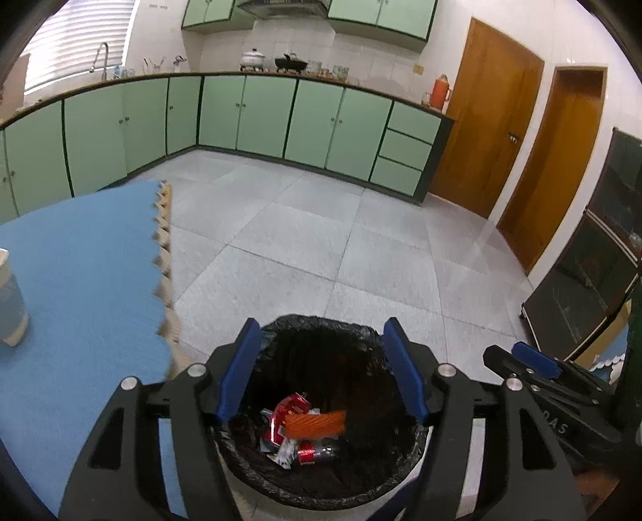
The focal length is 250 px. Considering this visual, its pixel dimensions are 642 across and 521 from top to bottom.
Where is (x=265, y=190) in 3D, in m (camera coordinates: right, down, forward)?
(-0.376, -0.471, 1.520)

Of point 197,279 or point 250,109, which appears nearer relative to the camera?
point 197,279

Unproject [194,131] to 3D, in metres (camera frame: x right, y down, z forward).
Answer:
(-1.219, -1.251, 1.855)

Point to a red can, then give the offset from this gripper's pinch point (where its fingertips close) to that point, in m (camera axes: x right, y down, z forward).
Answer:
(315,455), offset (-0.019, 0.392, 0.297)

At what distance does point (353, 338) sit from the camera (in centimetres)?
43.9

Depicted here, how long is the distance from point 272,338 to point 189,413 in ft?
1.156

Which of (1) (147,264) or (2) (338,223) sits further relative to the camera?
(2) (338,223)

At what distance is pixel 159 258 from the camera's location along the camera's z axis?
0.604 feet

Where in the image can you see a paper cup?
(10, 301)

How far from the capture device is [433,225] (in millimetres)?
1703

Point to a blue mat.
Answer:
(80, 281)

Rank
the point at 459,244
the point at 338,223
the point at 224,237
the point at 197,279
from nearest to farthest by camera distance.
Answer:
1. the point at 197,279
2. the point at 224,237
3. the point at 338,223
4. the point at 459,244

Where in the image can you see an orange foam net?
(315, 425)

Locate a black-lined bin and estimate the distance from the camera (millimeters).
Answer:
(321, 333), 441 millimeters

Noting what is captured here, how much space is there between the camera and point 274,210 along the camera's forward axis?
1.350 meters

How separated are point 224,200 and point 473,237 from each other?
1863 millimetres

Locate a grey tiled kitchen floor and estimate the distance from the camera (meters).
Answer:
(305,241), 1.178 meters

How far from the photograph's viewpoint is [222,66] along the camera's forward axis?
73.85 inches

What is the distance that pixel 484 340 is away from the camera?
904mm

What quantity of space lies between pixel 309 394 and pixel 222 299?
466 mm

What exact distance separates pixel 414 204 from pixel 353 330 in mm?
1755

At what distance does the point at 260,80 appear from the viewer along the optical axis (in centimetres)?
153.3

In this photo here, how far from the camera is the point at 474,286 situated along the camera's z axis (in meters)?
1.212
